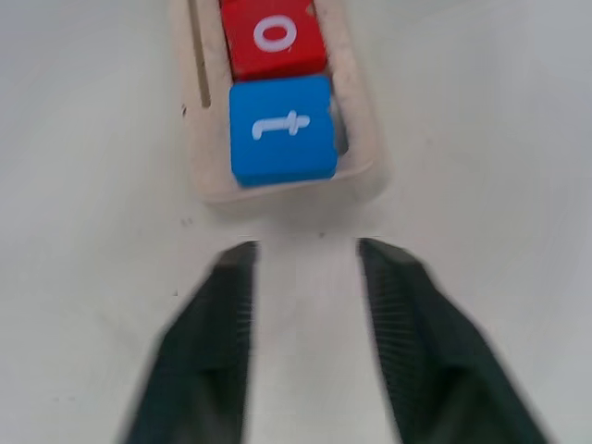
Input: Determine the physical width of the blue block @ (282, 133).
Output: 3.3 cm
